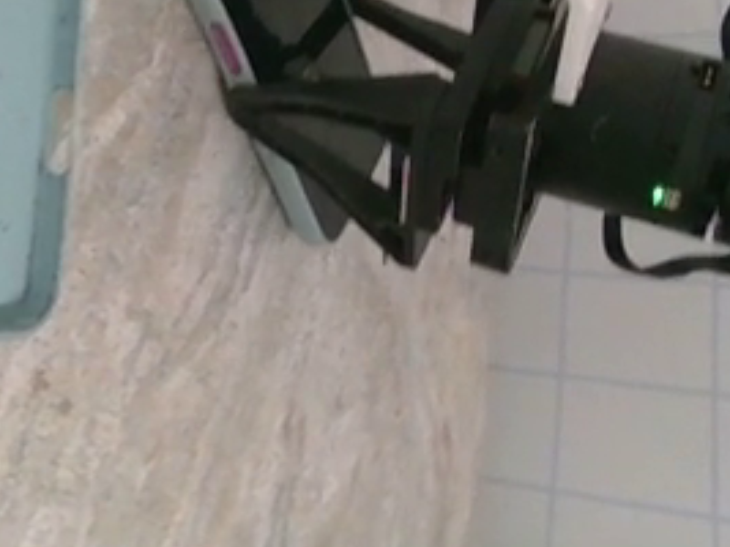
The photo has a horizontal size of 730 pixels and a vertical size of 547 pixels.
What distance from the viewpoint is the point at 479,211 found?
0.325 metres

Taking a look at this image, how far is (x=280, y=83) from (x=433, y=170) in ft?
0.210

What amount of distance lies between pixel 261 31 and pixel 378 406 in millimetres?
200

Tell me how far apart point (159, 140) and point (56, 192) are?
0.053 metres

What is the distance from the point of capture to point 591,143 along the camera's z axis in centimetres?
32.6

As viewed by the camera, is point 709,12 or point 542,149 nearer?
point 542,149

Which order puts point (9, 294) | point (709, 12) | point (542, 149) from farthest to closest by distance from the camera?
point (709, 12) > point (542, 149) > point (9, 294)

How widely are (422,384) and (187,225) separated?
0.223 metres

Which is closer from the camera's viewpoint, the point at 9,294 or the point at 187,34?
the point at 9,294

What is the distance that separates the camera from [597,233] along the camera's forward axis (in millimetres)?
669

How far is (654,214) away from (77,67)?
177 mm

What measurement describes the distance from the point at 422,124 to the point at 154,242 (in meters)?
0.091

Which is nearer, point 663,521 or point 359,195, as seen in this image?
point 359,195

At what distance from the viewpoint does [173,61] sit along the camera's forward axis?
329 millimetres

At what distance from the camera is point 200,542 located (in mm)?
365

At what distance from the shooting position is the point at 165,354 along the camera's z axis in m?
0.338

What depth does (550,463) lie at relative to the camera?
689 mm

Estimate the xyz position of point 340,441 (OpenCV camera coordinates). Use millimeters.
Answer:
(-11, 68, 457)

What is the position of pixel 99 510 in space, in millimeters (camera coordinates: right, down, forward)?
(-77, 67, 315)

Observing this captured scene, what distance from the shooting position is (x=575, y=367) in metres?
0.680

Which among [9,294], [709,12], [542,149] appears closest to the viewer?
[9,294]

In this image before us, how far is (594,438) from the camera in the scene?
0.677m

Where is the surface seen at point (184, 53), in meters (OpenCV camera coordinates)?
(-0.058, -0.070, 0.334)
